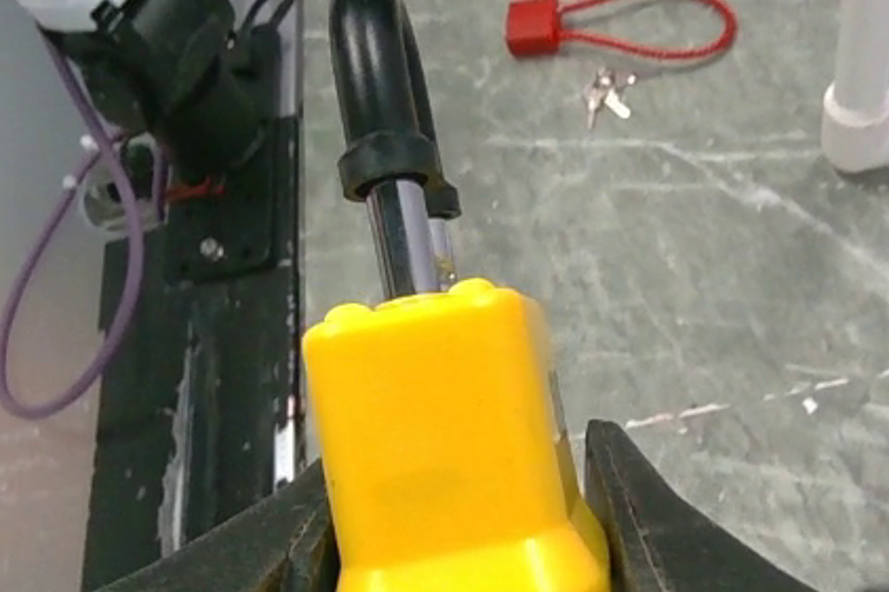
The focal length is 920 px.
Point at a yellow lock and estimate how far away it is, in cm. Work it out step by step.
Position in the image: (468, 534)
Endpoints: (329, 498), (566, 450)
Apparent size = sqrt((566 - 329)^2 + (498 - 450)^2) = 242 px
Actual size: about 2.4 cm
Distance = focal length * actual size / apparent size = 920 * 2.4 / 242 = 9.1 cm
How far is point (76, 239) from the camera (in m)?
0.587
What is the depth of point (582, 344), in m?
0.475
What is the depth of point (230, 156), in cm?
56.1
